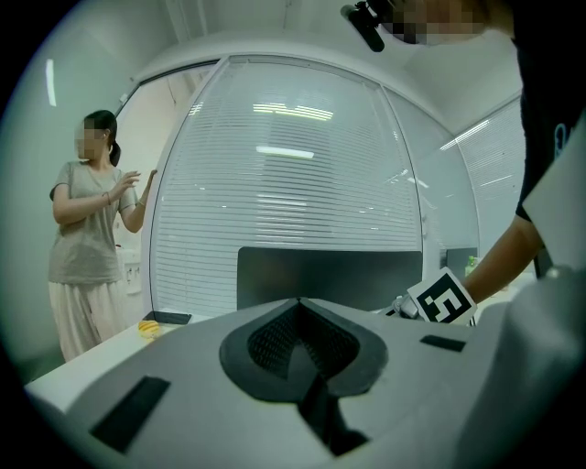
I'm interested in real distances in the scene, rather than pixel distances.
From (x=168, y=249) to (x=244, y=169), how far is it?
0.412m

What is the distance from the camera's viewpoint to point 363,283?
462mm

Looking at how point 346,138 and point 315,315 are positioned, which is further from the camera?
point 346,138

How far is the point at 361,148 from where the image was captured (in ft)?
1.907

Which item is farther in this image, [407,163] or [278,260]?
[407,163]

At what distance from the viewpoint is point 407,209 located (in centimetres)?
58.6

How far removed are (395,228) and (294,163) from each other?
1.751 ft

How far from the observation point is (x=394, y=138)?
641 millimetres

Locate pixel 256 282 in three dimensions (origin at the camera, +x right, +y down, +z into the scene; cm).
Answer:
(-11.9, 16.0, 40.8)

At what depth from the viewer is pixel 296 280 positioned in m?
0.427

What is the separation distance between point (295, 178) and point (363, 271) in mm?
434

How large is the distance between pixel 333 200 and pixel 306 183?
0.410ft

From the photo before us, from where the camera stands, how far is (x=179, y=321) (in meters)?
0.302

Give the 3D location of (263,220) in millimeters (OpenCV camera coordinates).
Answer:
(-110, -39, 471)

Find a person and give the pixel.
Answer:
[89, 239]

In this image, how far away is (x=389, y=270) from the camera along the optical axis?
0.485m

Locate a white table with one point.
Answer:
(106, 346)

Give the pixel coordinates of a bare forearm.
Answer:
(499, 260)

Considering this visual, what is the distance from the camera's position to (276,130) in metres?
0.521

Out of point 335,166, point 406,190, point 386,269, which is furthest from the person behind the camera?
point 406,190

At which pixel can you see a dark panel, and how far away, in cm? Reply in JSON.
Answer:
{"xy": [329, 274], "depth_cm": 44.5}
